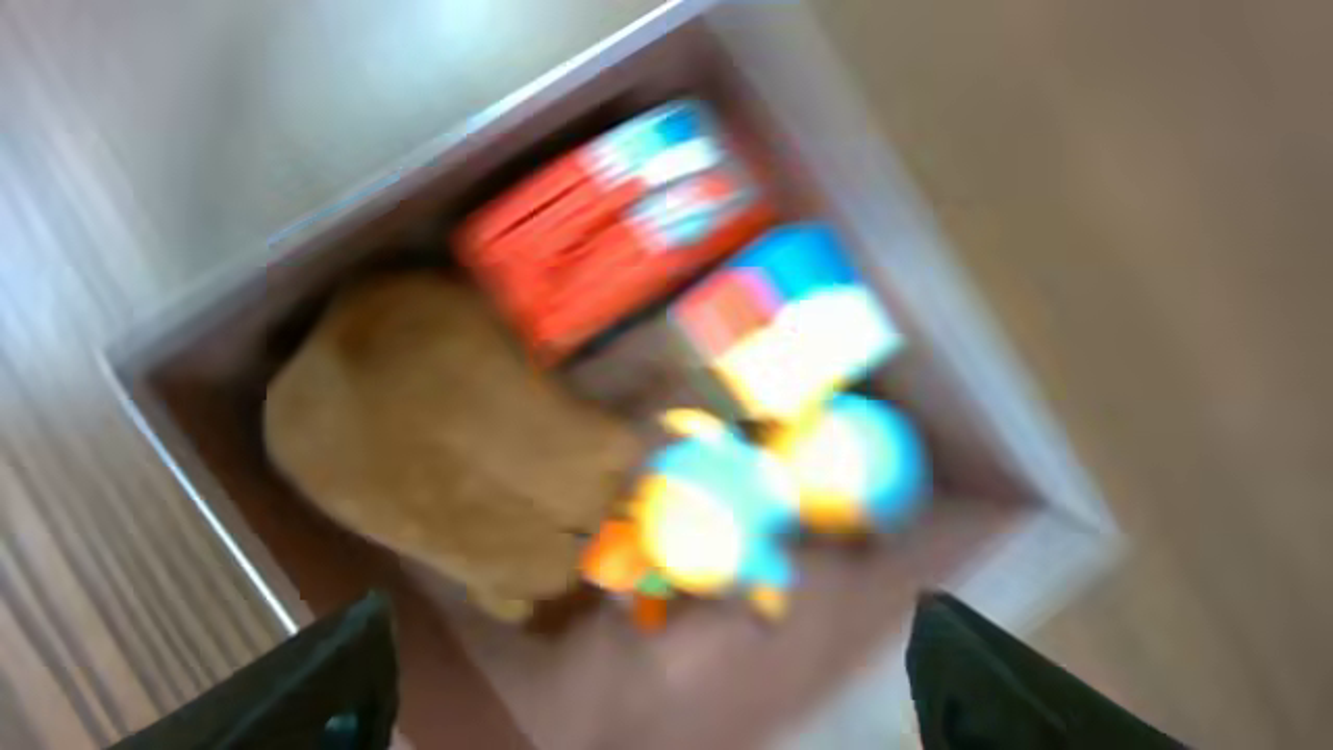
**If a gripper meant to grasp the leftmost of the small coloured block at (802, 332) or the brown plush toy at (425, 451) in the image slipped onto the other one, which did it end up grasping?**
the small coloured block

**Viewed in portrait after an anticlockwise quarter-turn, does the brown plush toy at (425, 451) lie toward the bottom or top?**
bottom

